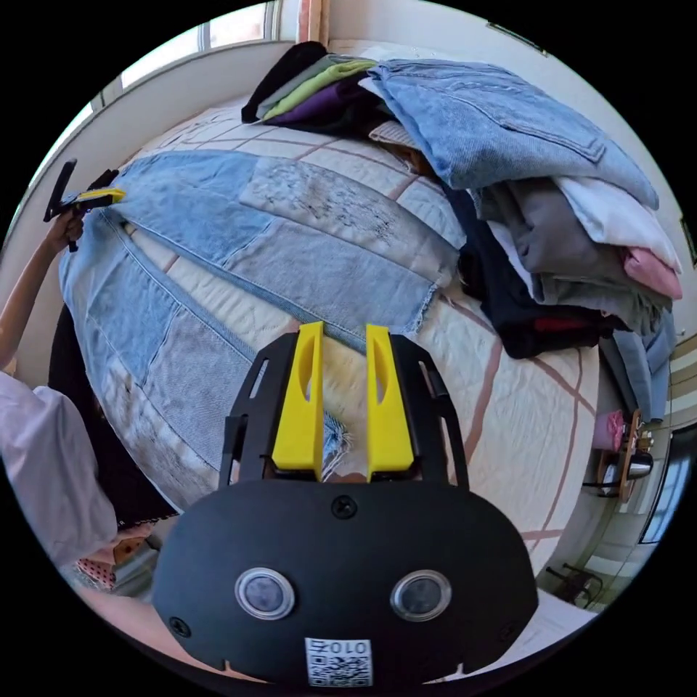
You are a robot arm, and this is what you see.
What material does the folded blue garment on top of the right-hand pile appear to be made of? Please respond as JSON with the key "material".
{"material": "denim"}
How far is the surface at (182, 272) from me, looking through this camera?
6.5 inches
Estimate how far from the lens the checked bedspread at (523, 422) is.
6.1 inches
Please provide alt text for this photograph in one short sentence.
A gripper with yellow fingers is held over patchwork trousers laid out on a bed beside stacks of folded clothes.
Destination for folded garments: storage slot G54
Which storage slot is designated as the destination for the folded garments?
The designated storage slot is G54.
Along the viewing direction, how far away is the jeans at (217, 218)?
6.9 inches
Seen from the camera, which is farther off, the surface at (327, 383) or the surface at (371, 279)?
The surface at (371, 279)
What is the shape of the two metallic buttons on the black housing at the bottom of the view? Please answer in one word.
Round
